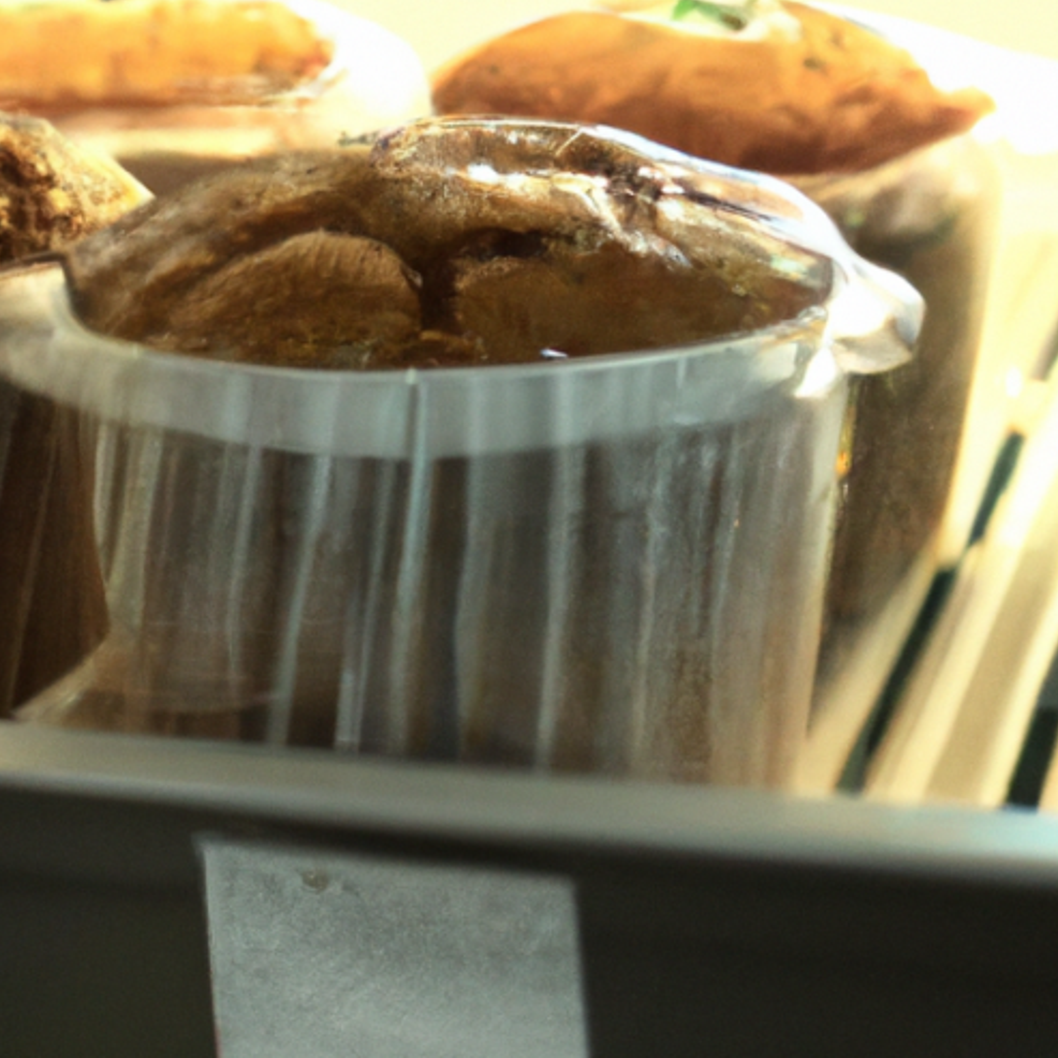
Input: distance camera the clear plastic container at (488, 526)
In cm, please.
Output: 27.6 cm
Input: Quick one: is the clear plastic container at (488, 526) under 20 cm wide?
Output: Yes
Input: Longest visible extent of the dark brown muffin at (423, 262)? In cm, please.
Output: 8.0 cm
